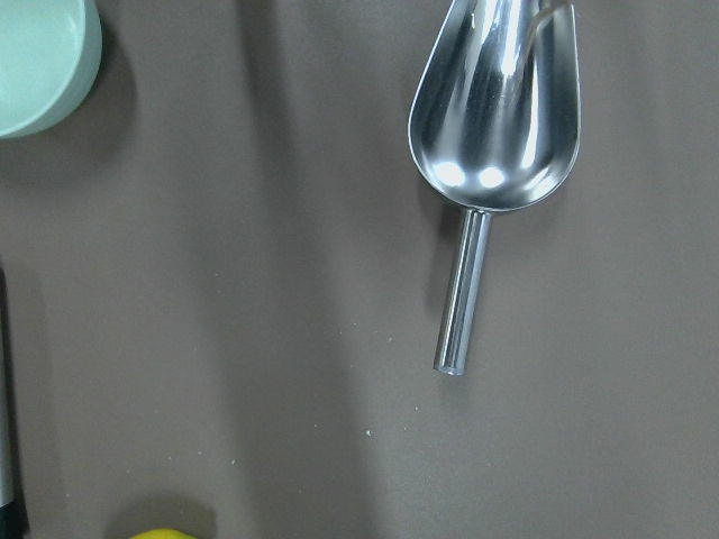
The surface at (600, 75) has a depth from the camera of 327 mm.
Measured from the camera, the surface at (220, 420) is 360 mm away.
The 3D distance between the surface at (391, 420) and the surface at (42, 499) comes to 261 mm.
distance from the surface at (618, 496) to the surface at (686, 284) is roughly 145 mm
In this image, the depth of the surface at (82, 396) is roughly 367 mm.
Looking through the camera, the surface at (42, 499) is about 374 mm away.
